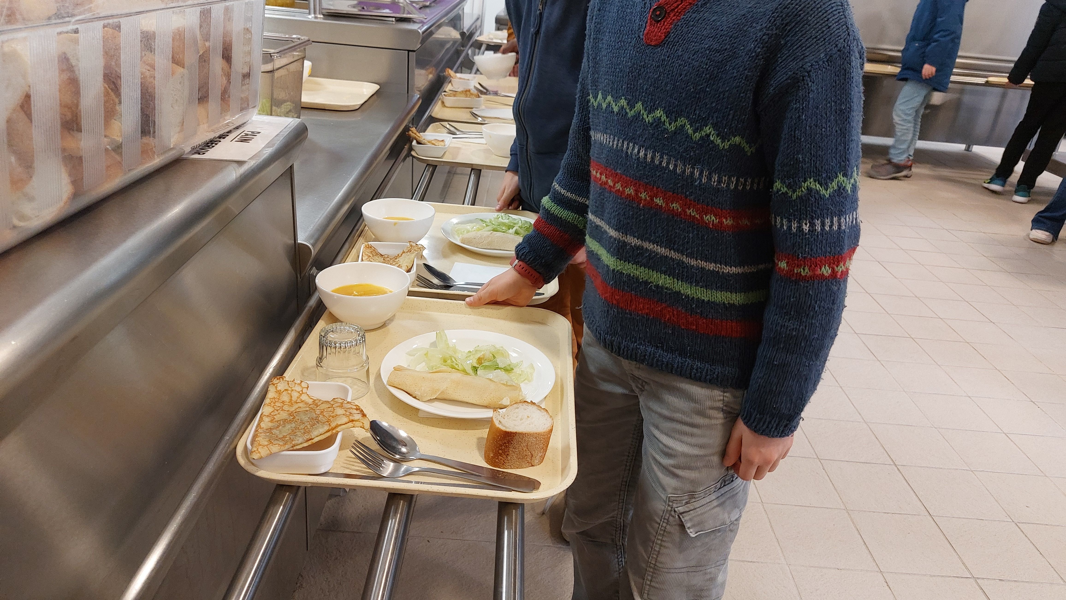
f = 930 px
farther target (the white serving dish at column 469, row 342, the white bowl at column 309, row 453) = white serving dish
farther target (point column 726, row 488, point column 694, row 144) = point column 726, row 488
depth of the folded crepe in dish at column 454, row 387 (mm) = 1118
the beige plastic tray at column 448, row 430 distance to camera (mm) = 1084
